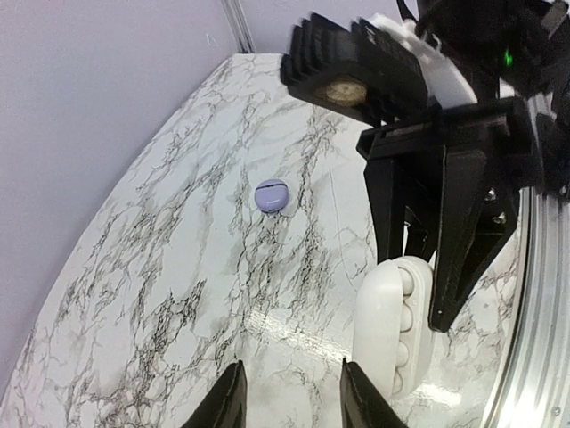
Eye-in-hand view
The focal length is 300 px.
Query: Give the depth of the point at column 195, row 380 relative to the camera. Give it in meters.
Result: approx. 0.321 m
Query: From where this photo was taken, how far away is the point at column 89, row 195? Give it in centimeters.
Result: approx. 50.9 cm
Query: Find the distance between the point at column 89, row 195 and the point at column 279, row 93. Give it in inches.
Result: approx. 17.2 in
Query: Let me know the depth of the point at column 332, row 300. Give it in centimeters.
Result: approx. 34.2 cm
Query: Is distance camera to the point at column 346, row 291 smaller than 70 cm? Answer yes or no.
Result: yes
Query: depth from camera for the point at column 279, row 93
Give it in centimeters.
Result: approx. 57.5 cm
